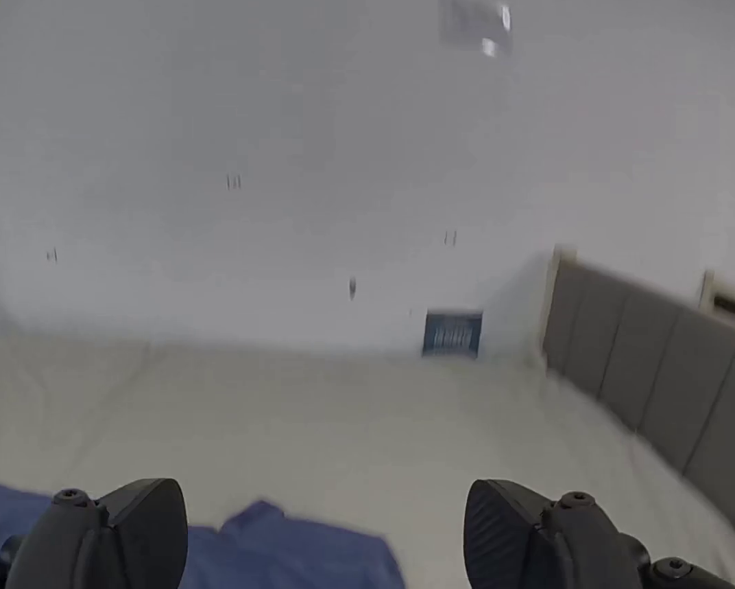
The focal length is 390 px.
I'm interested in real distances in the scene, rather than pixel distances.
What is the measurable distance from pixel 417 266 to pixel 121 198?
2.943ft

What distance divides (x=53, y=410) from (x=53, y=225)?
696 mm

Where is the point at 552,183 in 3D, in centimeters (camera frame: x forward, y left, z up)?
(109.0, -57.0, 34.0)

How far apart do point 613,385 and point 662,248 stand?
0.793 metres

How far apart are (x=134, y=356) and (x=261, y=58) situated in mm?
890

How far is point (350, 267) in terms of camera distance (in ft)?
3.579

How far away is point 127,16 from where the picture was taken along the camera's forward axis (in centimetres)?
83.6

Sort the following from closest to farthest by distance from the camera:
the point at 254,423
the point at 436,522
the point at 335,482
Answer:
the point at 436,522, the point at 335,482, the point at 254,423

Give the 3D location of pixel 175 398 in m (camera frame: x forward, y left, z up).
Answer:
(0.734, 0.402, -0.218)

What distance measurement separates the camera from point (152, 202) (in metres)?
0.988

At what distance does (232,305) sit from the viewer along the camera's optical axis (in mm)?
1078

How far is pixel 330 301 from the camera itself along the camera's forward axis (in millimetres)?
1107

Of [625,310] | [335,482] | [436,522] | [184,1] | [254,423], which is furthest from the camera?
[184,1]

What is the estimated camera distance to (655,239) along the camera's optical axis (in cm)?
116.5

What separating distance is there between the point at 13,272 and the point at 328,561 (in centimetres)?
137.8

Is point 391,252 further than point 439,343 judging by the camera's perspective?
No

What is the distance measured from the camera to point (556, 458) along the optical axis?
23.93 inches

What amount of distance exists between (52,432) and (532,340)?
1273 mm

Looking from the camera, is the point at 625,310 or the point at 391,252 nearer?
the point at 625,310

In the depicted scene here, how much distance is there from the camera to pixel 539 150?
1063 millimetres

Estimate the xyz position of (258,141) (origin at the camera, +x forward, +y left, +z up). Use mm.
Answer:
(986, 288, 421)

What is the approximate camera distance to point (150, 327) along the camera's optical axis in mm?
1067

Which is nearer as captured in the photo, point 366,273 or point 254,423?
point 254,423
